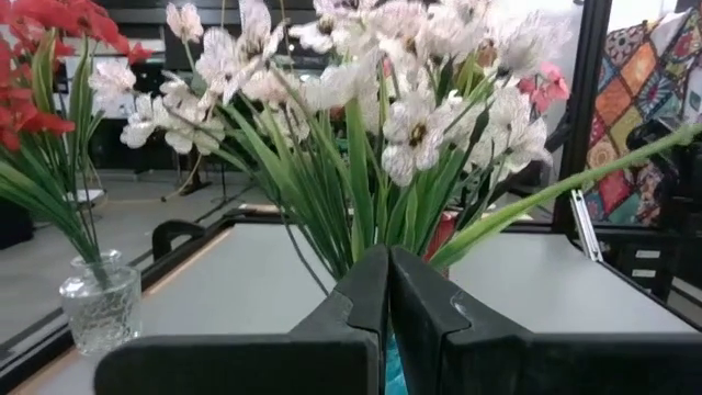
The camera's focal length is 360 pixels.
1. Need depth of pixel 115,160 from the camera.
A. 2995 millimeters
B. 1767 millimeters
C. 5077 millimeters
C
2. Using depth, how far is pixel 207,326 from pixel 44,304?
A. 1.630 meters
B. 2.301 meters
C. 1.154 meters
B
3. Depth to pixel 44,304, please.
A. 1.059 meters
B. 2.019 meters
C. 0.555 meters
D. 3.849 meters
B
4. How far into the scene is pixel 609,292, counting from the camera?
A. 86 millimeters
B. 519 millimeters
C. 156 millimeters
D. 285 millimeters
B
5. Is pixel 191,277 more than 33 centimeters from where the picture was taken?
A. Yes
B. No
A
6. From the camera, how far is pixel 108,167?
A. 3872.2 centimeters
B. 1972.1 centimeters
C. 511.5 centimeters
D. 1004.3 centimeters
C
